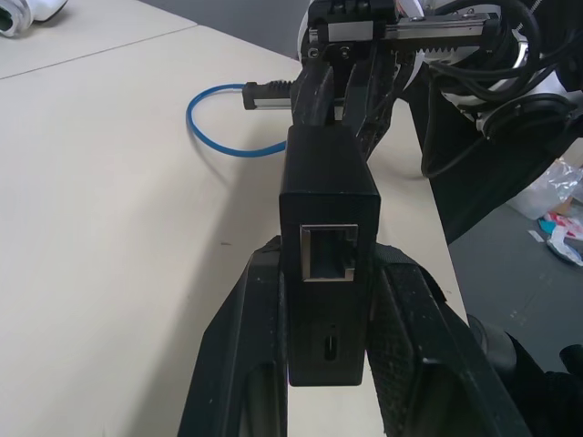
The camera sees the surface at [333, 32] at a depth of 5.8 inches.
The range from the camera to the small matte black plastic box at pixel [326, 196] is 2.7 inches.
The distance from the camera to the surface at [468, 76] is 9.7 inches.
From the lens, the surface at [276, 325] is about 2.5 inches away.
